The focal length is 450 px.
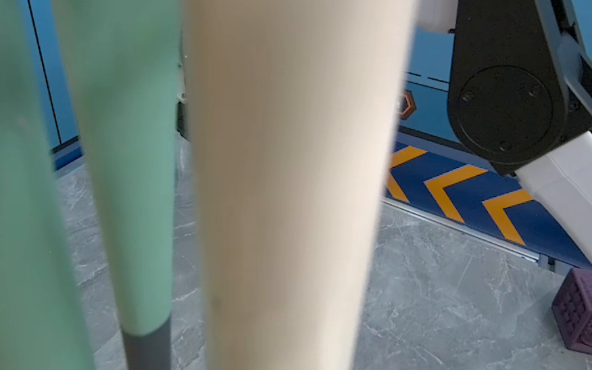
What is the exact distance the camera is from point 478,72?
26.4 centimetres

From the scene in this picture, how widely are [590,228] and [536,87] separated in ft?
0.308

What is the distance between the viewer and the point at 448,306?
51.4 centimetres

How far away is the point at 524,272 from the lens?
0.564m

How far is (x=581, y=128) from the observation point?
0.260 m

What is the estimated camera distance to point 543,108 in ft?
0.835

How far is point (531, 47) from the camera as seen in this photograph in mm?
245

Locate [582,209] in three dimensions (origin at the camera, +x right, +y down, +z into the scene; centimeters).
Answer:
(17.1, 1.3, 28.1)

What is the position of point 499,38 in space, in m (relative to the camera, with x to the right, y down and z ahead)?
(0.111, -0.076, 0.250)

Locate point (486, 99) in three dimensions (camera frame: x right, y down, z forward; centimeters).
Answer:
(11.0, -4.7, 26.7)

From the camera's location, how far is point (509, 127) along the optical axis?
0.879 feet

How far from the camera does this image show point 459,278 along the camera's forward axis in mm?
547

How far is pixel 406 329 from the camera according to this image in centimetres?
48.5
